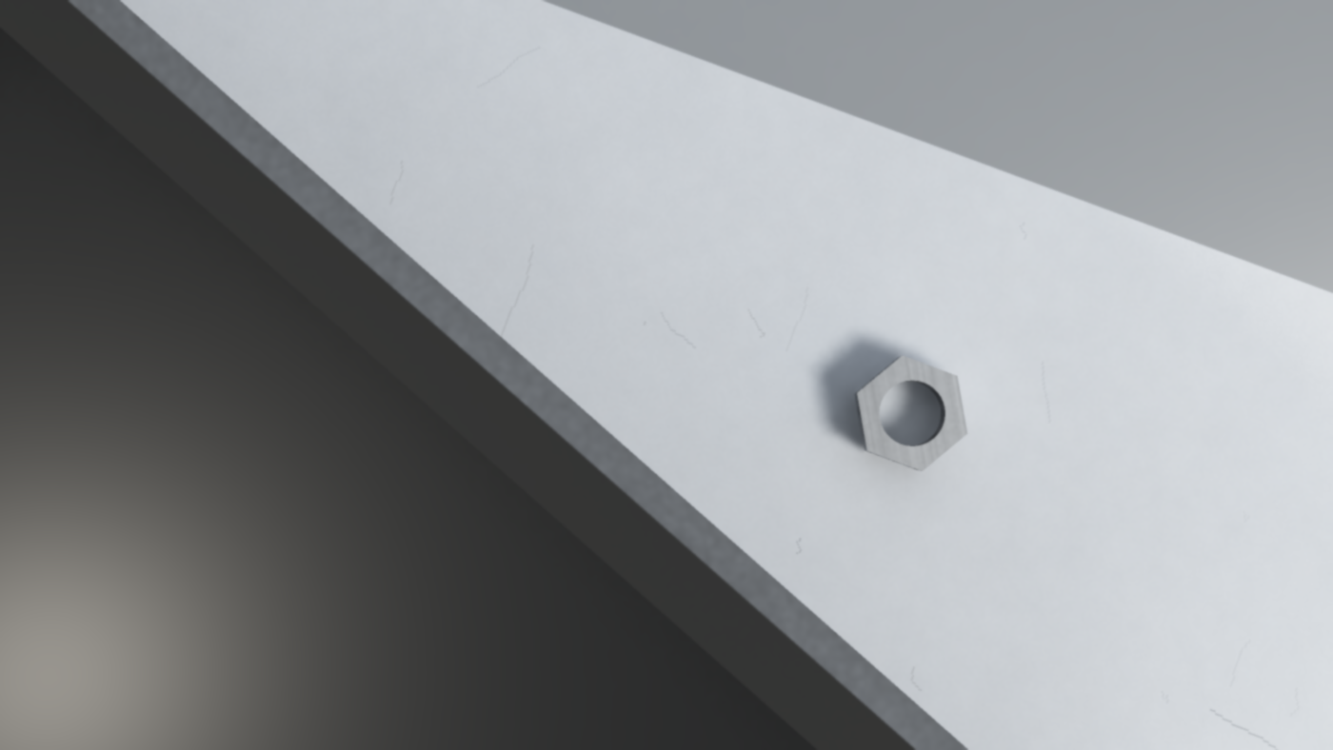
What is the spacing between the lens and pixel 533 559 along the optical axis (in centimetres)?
45.2

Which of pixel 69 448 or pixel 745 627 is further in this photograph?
pixel 69 448

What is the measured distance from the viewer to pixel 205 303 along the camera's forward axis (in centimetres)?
45.4

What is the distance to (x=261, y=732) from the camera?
1.483ft

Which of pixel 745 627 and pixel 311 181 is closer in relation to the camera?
pixel 745 627

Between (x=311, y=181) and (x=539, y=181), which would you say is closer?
(x=311, y=181)

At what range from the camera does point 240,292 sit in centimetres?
45.4

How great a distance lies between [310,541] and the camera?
45.3cm

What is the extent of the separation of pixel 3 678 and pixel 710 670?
0.370ft

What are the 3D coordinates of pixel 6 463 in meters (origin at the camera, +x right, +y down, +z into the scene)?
(-0.106, 0.014, 0.454)

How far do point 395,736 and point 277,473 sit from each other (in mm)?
46

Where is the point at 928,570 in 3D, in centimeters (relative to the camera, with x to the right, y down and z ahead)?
(4.2, 3.1, 45.4)

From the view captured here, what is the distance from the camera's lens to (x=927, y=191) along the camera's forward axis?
456 mm

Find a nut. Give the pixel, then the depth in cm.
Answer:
(946, 401), 44.6 cm

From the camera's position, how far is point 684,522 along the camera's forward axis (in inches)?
13.73

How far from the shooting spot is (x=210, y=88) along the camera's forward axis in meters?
0.41

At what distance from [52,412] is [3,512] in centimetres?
1.8

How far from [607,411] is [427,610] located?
4.3cm
